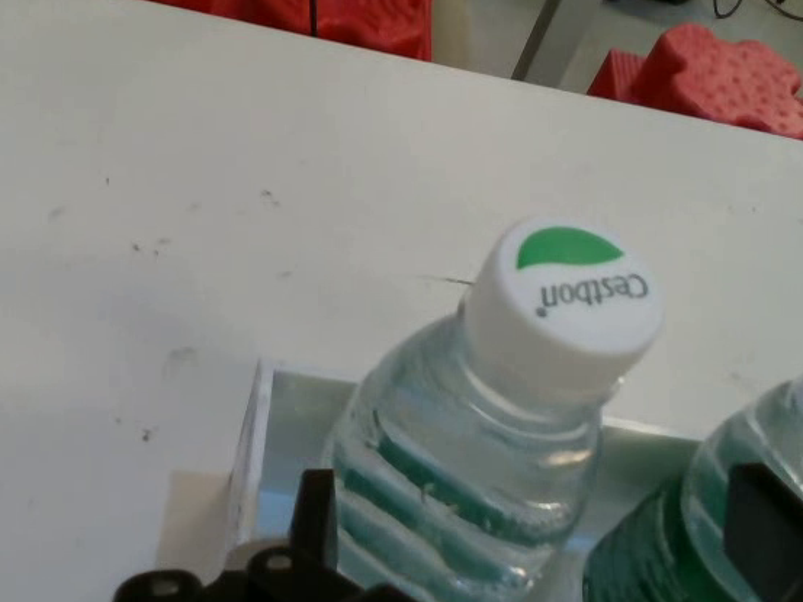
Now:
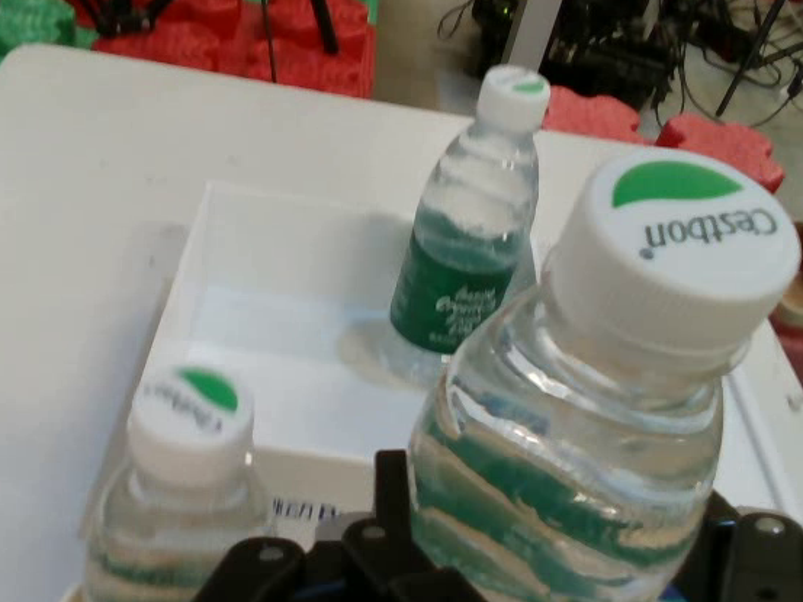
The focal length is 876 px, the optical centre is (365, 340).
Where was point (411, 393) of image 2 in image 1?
out of view
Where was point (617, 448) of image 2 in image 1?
moved
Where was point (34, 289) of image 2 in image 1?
out of view
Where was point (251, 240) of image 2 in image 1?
hidden
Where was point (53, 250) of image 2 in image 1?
out of view
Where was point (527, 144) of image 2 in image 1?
out of view
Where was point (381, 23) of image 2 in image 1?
out of view
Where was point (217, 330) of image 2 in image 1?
hidden
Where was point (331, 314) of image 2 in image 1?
hidden
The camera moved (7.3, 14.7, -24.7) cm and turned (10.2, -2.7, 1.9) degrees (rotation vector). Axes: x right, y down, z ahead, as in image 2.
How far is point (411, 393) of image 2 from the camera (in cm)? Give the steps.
Same point in image 1: out of view, so can't triangulate
Depth by eye ~ 51.6 cm
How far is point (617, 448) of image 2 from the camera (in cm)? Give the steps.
Same point in image 1: it moved, so can't triangulate
Depth by eye ~ 13.7 cm
